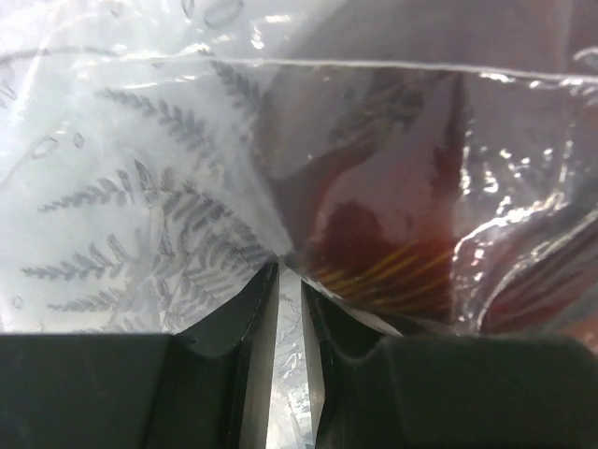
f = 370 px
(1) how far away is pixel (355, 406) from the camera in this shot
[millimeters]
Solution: about 50 millimeters
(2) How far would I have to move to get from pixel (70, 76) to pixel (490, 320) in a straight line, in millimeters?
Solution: about 147 millimeters
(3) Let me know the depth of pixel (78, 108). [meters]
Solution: about 0.09 meters
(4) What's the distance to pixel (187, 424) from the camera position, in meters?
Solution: about 0.04 meters
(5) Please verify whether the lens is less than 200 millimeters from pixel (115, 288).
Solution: yes
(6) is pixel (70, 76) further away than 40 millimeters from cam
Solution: yes
